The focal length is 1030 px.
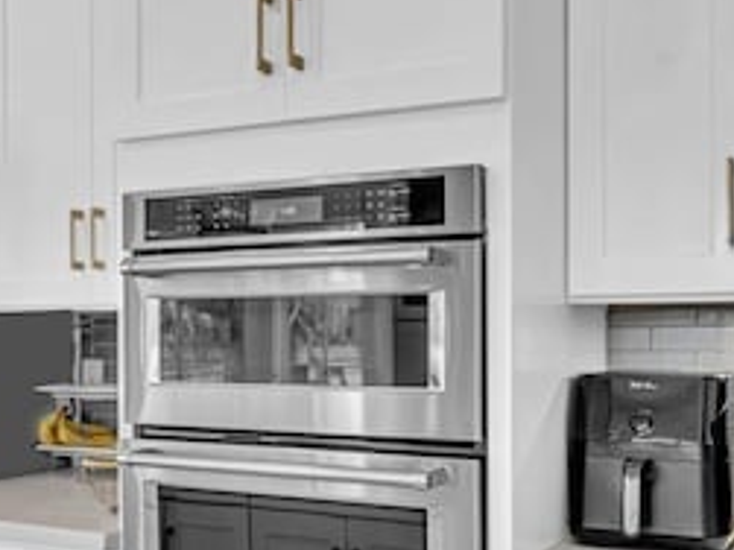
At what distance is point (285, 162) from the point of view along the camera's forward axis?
6.55ft

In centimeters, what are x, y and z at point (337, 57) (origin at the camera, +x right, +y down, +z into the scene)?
(-5, -40, 193)

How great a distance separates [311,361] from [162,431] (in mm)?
389

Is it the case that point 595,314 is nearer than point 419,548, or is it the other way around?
point 419,548

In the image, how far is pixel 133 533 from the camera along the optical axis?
6.87 feet

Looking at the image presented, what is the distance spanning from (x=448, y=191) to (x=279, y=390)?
503 mm

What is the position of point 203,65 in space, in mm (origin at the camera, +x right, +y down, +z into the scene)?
(-315, -406, 2092)

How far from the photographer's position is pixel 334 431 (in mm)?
1869

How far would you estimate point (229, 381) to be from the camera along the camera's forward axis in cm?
203

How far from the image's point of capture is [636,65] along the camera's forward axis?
1903mm

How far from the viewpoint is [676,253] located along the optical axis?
6.06 ft

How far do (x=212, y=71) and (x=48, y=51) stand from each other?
2.74 ft

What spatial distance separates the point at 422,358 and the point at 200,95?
2.34 feet

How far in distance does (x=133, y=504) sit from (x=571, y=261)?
1.00 meters

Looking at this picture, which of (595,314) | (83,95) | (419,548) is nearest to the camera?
(419,548)

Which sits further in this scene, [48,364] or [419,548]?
[48,364]

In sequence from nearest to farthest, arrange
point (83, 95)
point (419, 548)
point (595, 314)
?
point (419, 548) → point (595, 314) → point (83, 95)

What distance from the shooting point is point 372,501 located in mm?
1805

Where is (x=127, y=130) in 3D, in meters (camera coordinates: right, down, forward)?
(-0.48, -0.29, 2.18)

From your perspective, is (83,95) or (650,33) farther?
(83,95)

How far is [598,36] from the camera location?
76.5 inches

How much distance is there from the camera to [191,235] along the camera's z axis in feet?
6.80

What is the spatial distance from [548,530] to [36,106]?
5.68 feet
